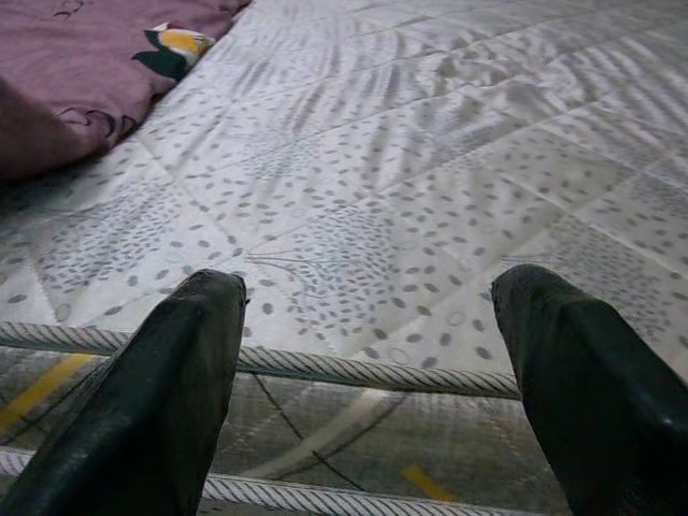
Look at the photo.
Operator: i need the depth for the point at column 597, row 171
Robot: 34.1 cm.
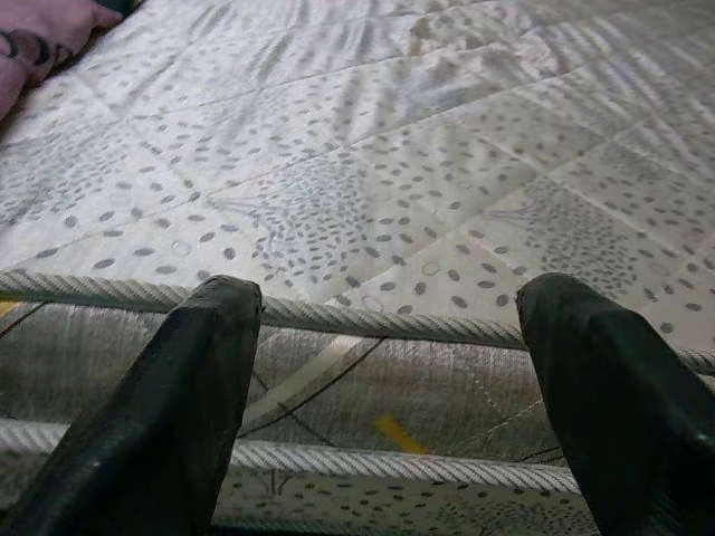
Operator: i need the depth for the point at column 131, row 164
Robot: 25.7 cm.
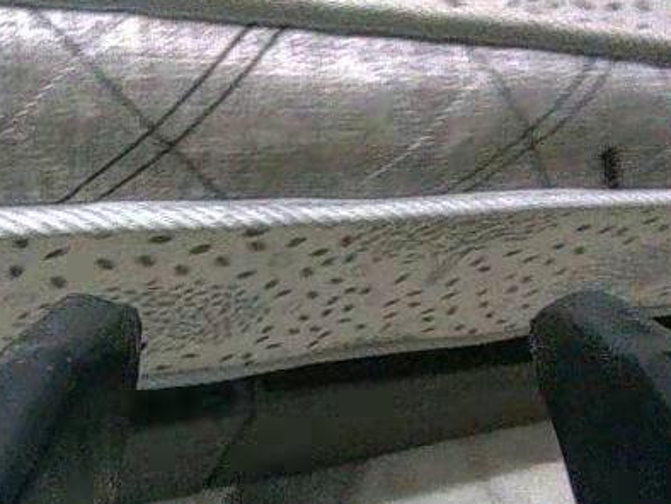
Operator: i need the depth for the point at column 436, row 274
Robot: 31.8 cm.
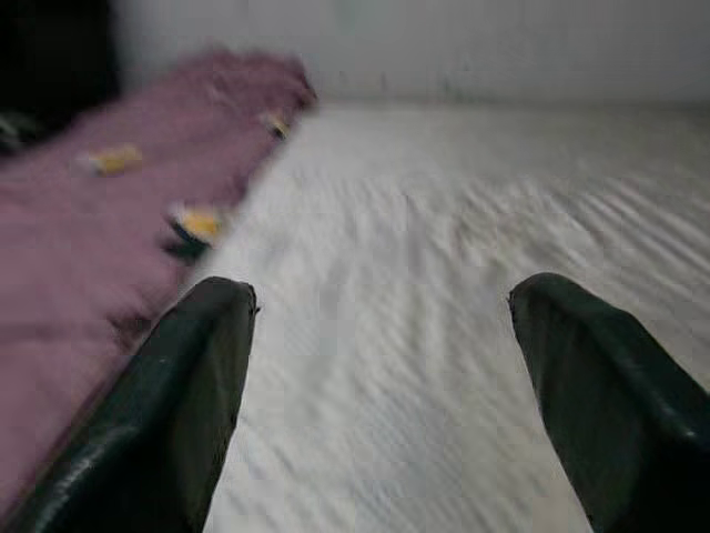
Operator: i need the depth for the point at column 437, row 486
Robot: 23.2 cm.
